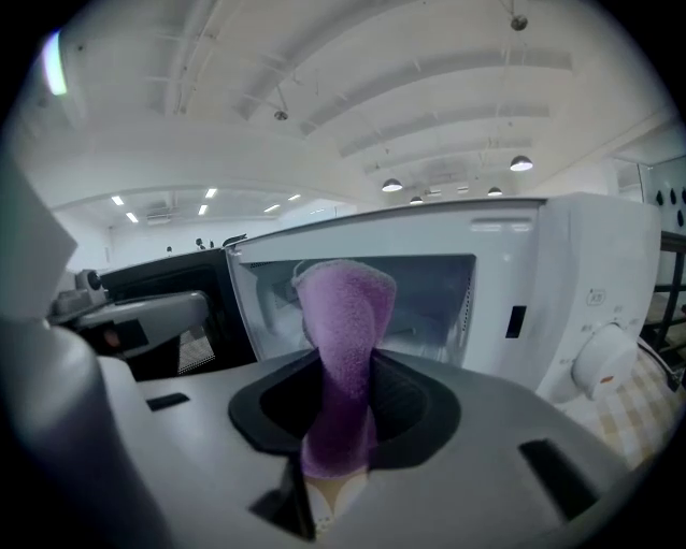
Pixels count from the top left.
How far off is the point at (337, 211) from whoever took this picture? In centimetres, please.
683.2 cm, roughly.

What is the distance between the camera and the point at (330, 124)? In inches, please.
Somewhere near 114.6 in.

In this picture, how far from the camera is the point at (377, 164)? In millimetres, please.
The camera is 4801 mm from the point at (377, 164).

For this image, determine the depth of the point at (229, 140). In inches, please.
Looks like 88.5 in.

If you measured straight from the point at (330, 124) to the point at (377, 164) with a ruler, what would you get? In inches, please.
I get 95.1 in.

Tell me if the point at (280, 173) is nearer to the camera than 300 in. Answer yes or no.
Yes

